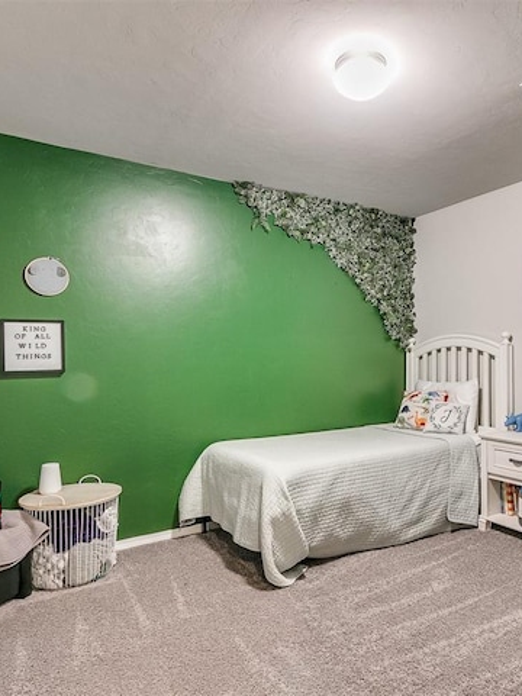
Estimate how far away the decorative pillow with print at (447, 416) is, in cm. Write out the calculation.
Endpoints: (428, 418), (468, 418)
True span: about 28.3 cm
Span in pixels = 468 - 428 = 40 px
Focal length: about 510 px
Depth = focal length * true span / span in pixels = 510 * 28.3 / 40 = 360.8 cm
